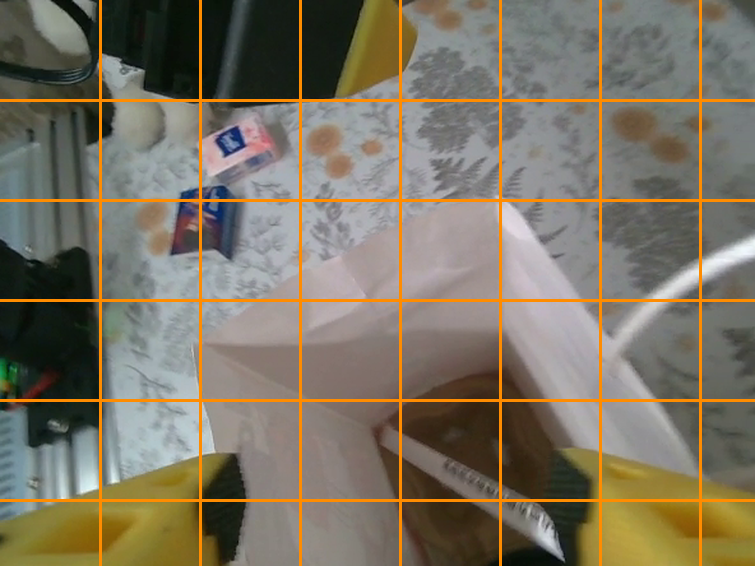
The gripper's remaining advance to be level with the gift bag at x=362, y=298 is 9.7 centimetres.
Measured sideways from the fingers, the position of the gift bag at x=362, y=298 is 1.1 centimetres to the left.
